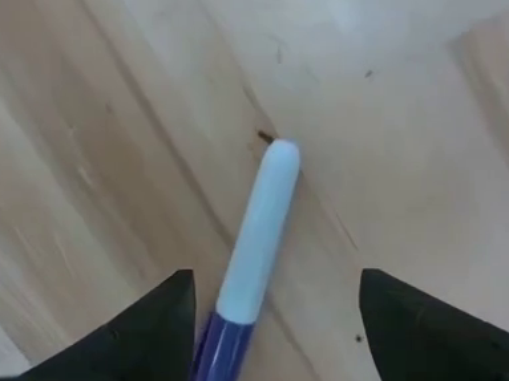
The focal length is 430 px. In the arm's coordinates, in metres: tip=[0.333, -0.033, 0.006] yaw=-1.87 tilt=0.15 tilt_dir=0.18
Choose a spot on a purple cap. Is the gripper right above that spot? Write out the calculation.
Purple cap: at (222, 360)
Going straight down, the gripper lands at: (277, 264)
Error right in the picture ≈ -0.015 m
Error up in the picture ≈ -0.028 m
Picture right, in the arm's axes = (cos(yaw), sin(yaw)) = (cos(-1.87), sin(-1.87)) = (-0.295, -0.956)
Picture up, in the arm's axes = (-sin(yaw), cos(yaw)) = (0.956, -0.295)
Move = error right × picture right + error up × picture up = -0.015 × (-0.295, -0.956) + (-0.028) × (0.956, -0.295) = (-0.022, 0.023) m
Goal = tip + move = (0.333, -0.033) + (-0.022, 0.023) = (0.311, -0.010) m
Distance to move = √((-0.022)² + 0.023²) = 0.032 m
Lined up (within 0.02 m)? 0.032 ≥ 0.02, so no
